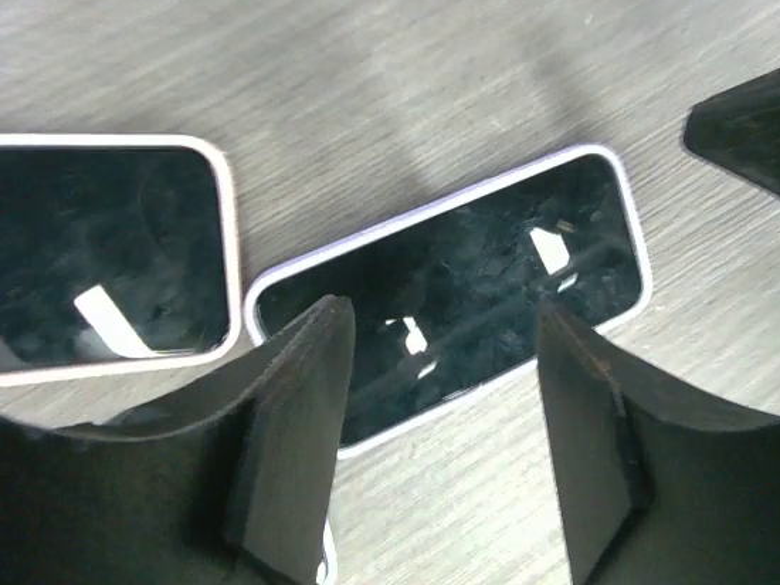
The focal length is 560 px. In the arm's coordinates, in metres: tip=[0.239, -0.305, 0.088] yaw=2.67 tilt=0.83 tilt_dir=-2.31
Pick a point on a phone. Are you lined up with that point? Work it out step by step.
Phone: at (121, 243)
Spot straight below the gripper: (402, 285)
Offset right in the image ~ -0.090 m
Offset up in the image ~ 0.017 m
Image right, in the arm's axes = (cos(yaw), sin(yaw)) = (cos(2.67), sin(2.67)) = (-0.891, 0.454)
Image up, in the arm's axes = (-sin(yaw), cos(yaw)) = (-0.454, -0.891)
Move = offset right * image right + offset up * image up = -0.090 * (-0.891, 0.454) + 0.017 * (-0.454, -0.891) = (0.072, -0.056) m
Target = tip + move = (0.239, -0.305) + (0.072, -0.056) = (0.311, -0.361) m
Length of the move = sqrt(0.072**2 + (-0.056)**2) = 0.091 m
Lined up (within 0.02 m)? 0.091 >= 0.02, so no
